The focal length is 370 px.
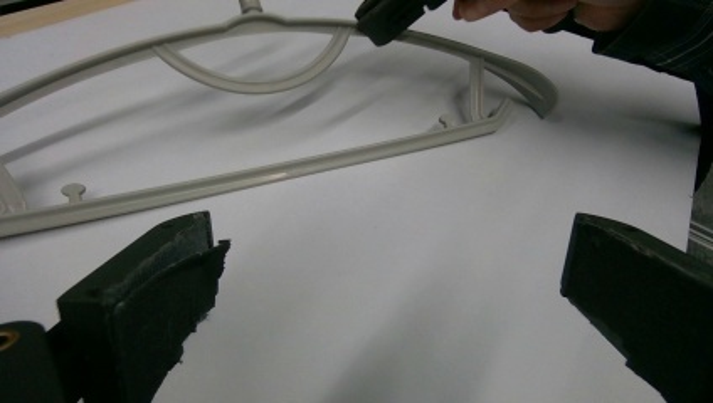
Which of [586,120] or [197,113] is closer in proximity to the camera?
[197,113]

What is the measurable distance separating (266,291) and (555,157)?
0.22 m

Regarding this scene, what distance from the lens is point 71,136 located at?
0.761ft

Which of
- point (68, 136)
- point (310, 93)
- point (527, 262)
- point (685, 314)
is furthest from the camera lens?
point (310, 93)

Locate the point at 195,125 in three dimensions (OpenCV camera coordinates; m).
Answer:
(-0.109, -0.052, 0.250)

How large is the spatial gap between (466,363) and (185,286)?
0.13 m

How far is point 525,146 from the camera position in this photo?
0.881 ft

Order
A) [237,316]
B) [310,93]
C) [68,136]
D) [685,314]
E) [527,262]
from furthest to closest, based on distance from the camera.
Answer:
1. [310,93]
2. [68,136]
3. [527,262]
4. [237,316]
5. [685,314]

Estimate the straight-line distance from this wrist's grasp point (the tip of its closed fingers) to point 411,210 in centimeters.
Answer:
10.8

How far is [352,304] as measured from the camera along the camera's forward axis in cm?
17.5

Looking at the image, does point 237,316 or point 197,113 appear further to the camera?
point 197,113

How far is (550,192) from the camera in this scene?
0.24 metres

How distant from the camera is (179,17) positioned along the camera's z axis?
13.76 inches

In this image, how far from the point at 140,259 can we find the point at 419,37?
0.27 meters

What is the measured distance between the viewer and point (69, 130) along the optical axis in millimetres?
236

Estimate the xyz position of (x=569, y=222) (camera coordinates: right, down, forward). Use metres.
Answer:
(0.132, 0.013, 0.223)

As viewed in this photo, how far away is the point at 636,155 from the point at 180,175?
1.065 ft

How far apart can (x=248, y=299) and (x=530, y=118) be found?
25.4 cm

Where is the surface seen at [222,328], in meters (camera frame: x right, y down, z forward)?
(-0.059, 0.057, 0.162)

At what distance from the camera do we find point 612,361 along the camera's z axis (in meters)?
0.17

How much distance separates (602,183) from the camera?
25.0 cm

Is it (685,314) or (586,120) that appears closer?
(685,314)

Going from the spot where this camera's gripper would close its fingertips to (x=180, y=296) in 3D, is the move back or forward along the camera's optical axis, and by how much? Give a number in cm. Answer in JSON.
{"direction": "back", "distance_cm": 3.9}

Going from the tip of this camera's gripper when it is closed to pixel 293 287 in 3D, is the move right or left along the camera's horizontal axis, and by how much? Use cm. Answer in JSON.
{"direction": "left", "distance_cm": 4.1}

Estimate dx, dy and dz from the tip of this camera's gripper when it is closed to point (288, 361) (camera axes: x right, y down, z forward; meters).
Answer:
(-0.039, 0.062, 0.043)

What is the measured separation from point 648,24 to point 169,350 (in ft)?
1.05

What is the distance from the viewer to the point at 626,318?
0.07m
